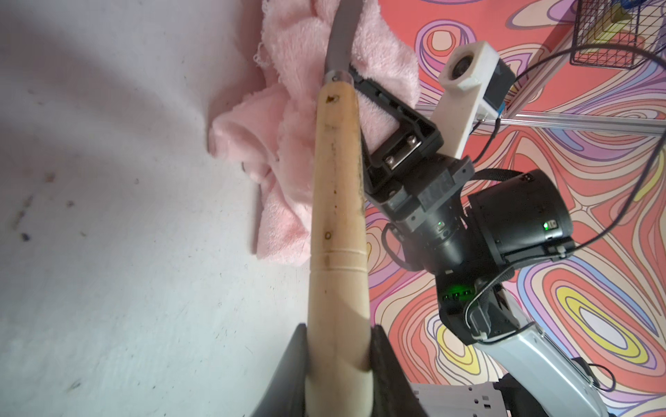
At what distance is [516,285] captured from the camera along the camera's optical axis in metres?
0.696

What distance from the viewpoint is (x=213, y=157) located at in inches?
5.30

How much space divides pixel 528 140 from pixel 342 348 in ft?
3.233

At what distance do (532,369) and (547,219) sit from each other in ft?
0.617

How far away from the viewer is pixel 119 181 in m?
0.091

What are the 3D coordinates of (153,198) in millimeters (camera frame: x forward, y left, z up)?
(105, 82, 2)

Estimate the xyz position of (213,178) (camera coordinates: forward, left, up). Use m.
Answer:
(0.137, 0.071, 0.014)

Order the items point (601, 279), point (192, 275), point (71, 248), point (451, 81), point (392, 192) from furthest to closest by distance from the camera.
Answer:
point (601, 279), point (451, 81), point (392, 192), point (192, 275), point (71, 248)

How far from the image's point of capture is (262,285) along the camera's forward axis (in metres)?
0.214

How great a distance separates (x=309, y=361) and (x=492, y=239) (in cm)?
20.0

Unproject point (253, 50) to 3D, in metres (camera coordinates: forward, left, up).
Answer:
(0.155, 0.054, 0.096)

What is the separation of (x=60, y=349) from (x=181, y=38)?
12.4cm

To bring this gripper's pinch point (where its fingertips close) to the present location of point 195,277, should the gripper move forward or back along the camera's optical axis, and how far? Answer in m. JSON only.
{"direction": "forward", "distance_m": 0.040}

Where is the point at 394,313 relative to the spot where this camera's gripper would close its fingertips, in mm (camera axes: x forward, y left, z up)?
(651, -193, -276)

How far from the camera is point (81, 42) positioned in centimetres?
7.4

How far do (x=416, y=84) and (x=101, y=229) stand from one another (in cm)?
19.1

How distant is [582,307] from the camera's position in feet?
2.149

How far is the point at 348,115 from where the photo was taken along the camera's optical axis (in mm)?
108

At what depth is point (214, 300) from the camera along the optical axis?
15.4 centimetres

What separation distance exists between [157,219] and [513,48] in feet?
2.655

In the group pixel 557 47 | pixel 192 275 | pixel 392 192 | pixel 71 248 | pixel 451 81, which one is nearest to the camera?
pixel 71 248

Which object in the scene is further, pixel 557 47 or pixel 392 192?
pixel 557 47

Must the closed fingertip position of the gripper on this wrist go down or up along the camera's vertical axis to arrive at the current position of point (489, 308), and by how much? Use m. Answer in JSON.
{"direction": "down", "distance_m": 0.048}

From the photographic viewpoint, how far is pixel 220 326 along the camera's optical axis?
164mm

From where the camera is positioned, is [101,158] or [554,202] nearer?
[101,158]

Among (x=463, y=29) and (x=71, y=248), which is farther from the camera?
(x=463, y=29)

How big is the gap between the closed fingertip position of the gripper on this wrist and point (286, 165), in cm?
9.3
